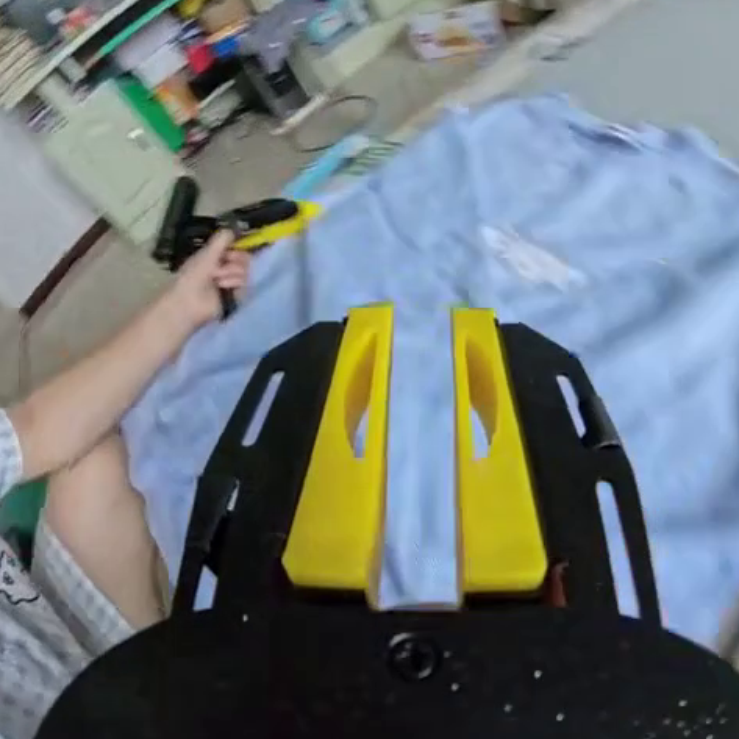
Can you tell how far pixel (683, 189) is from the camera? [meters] about 0.373 m
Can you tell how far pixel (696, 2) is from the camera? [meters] about 0.527 m
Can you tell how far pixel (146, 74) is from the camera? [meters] about 1.740 m
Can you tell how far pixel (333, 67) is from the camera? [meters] about 1.886 m
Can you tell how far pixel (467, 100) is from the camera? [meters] about 0.653 m
